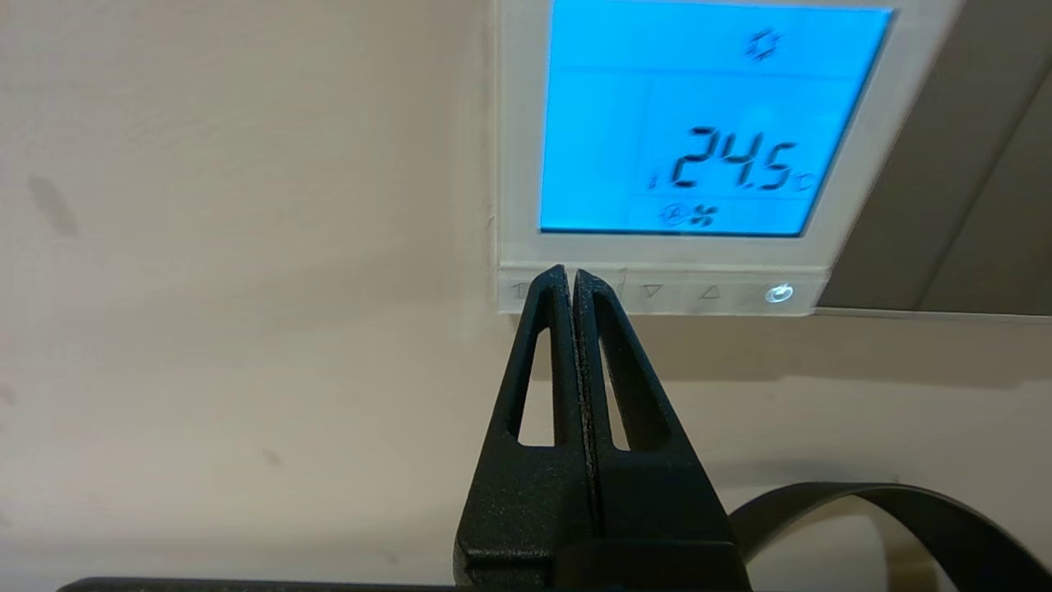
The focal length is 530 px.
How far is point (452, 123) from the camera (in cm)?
12.6
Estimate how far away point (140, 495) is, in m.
0.221
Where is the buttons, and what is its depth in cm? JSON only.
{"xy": [706, 291], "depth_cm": 13.6}
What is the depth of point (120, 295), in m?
0.156
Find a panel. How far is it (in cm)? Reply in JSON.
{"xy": [519, 164], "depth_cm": 11.5}
